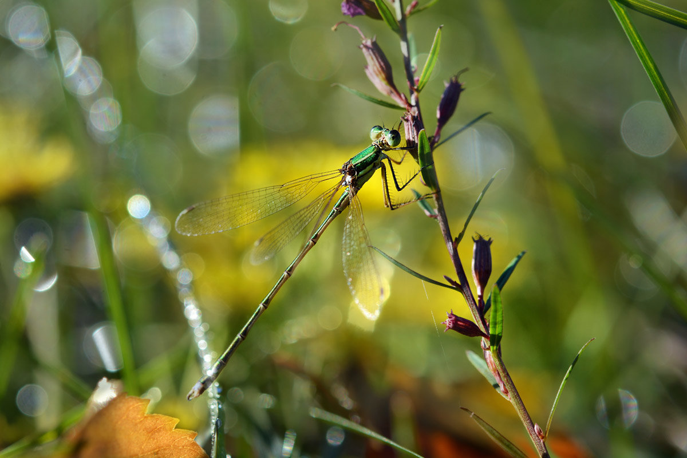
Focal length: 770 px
(1) Please report the distance between the lens and the green leaf at (562, 387).
Solution: 8.4 cm
(2) Estimate depth: the dried flower bud at (380, 71).
Solution: 9.8 cm
(3) Tell me the distance from the camera to the seed pod at (481, 264).
Solution: 9.2 cm
